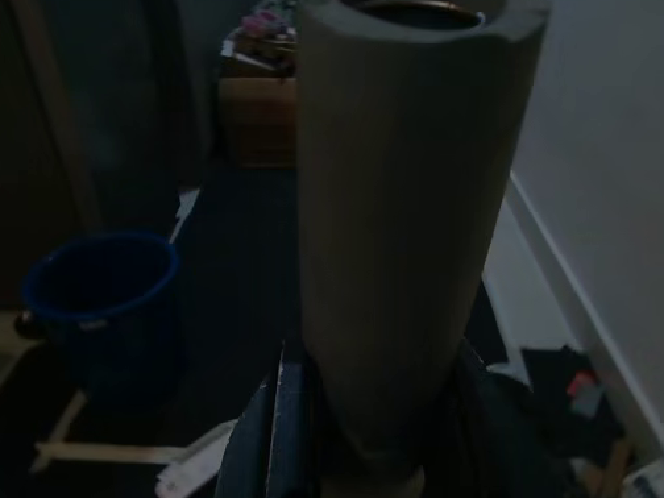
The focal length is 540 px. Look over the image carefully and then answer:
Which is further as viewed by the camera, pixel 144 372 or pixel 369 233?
pixel 144 372

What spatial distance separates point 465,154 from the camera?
59mm

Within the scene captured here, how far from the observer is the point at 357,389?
7.7 centimetres

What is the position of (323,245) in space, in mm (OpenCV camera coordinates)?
(-1, 0, 65)

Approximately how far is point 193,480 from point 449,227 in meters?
0.86

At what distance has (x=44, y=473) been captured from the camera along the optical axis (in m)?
0.85

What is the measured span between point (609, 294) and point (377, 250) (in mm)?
1025

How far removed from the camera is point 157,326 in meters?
0.89

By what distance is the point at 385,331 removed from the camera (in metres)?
0.07

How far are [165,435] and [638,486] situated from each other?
72.0 cm

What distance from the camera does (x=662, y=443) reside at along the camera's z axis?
785mm

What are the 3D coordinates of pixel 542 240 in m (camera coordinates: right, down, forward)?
(0.492, -0.022, 1.271)

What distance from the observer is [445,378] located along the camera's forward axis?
0.08m

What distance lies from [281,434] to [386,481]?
0.094 feet

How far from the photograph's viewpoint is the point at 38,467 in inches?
33.99

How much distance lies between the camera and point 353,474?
0.295 feet

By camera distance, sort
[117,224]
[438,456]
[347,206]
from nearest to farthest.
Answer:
[347,206] < [438,456] < [117,224]

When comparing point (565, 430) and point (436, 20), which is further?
point (565, 430)

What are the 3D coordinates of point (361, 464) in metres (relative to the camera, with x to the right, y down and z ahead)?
(0.005, 0.034, 0.088)

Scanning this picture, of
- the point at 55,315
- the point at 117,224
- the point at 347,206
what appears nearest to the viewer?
the point at 347,206

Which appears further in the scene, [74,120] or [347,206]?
[74,120]

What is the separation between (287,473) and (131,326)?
33.51 inches
